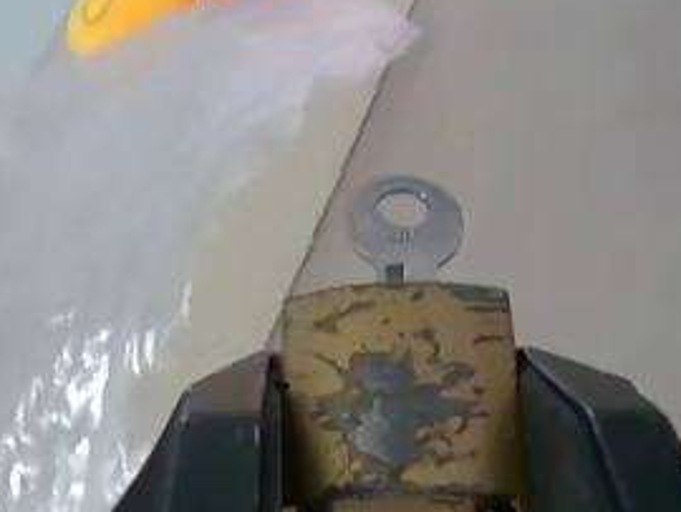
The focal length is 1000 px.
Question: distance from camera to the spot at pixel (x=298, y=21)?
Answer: The spot at pixel (x=298, y=21) sits 36.5 centimetres from the camera.

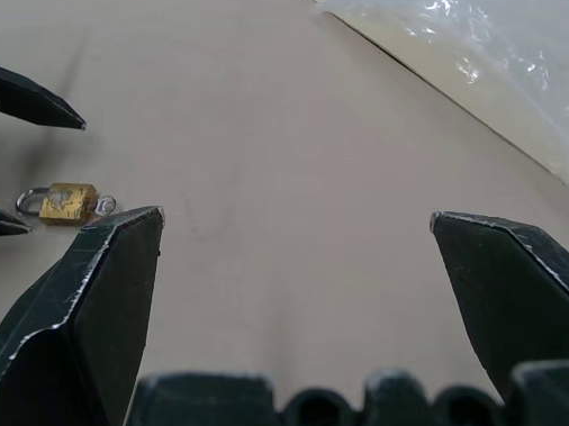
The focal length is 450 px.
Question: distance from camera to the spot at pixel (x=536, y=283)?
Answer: The spot at pixel (x=536, y=283) sits 7.0 centimetres from the camera.

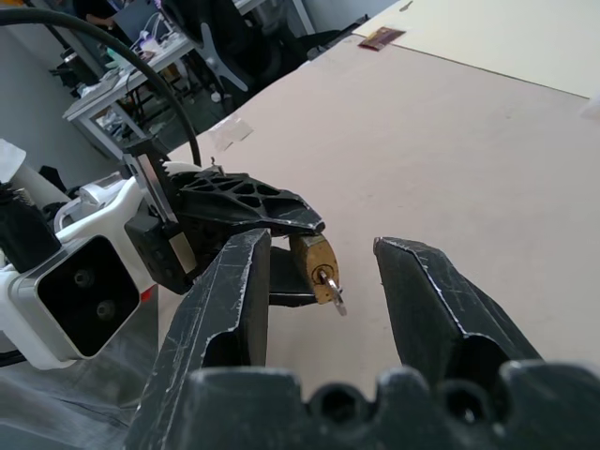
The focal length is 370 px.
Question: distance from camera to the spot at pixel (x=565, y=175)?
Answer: The spot at pixel (x=565, y=175) sits 24.0 centimetres from the camera.

